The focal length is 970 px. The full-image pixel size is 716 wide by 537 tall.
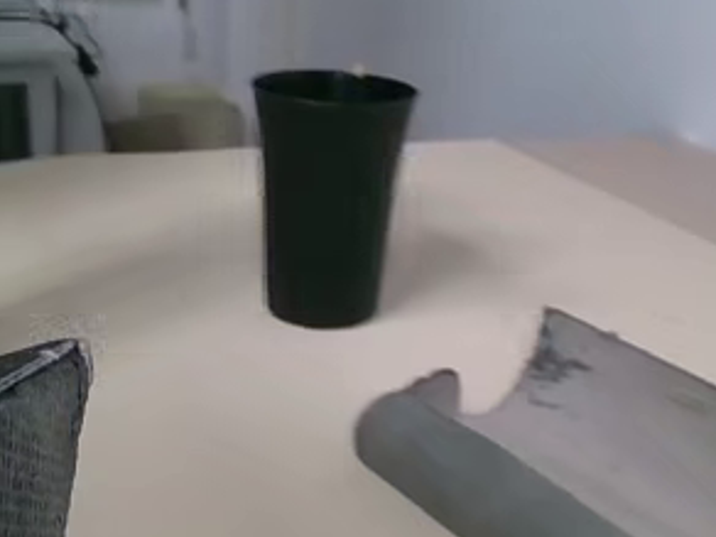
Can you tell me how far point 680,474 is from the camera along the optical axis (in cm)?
35.7

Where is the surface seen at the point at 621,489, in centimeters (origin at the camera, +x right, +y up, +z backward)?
(9.5, -8.0, -34.8)

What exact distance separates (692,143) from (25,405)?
0.822 meters

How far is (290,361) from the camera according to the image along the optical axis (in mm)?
436

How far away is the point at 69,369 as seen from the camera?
0.095 meters

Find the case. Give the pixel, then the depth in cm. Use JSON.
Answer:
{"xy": [614, 484], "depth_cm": 35.1}

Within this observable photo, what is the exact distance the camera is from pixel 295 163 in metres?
0.423

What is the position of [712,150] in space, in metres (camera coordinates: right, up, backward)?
(0.295, 0.098, -0.820)

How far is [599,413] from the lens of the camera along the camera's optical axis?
389mm

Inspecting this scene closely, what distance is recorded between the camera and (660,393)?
0.382m

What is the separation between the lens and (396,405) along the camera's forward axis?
350 millimetres

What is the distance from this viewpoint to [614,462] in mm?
365
